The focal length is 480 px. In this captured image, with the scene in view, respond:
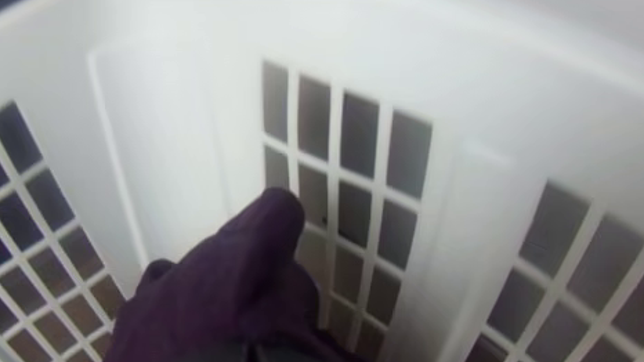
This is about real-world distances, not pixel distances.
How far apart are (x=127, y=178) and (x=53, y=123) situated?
5.6 cm

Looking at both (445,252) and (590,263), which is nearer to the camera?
(590,263)

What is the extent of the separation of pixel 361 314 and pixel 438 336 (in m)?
0.04

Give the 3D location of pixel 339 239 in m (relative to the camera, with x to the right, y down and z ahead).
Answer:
(0.008, 0.027, 0.217)

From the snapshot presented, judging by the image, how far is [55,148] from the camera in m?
0.22

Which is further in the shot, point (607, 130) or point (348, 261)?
point (348, 261)

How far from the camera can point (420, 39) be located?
0.15 metres

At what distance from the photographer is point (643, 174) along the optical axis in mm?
113

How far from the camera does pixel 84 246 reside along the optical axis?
0.822ft

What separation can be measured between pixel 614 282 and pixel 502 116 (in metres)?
0.06

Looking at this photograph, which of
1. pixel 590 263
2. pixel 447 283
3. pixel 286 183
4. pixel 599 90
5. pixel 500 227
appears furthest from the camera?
pixel 286 183

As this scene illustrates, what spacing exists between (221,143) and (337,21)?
0.09 m

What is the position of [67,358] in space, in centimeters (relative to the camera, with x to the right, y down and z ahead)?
(-16.1, 11.3, 25.8)

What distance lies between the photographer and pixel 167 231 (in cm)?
27.3

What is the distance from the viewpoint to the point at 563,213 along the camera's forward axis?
0.447 ft

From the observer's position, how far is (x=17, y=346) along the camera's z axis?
0.757 feet

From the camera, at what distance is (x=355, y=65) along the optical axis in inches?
6.53

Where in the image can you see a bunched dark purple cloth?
(214, 294)
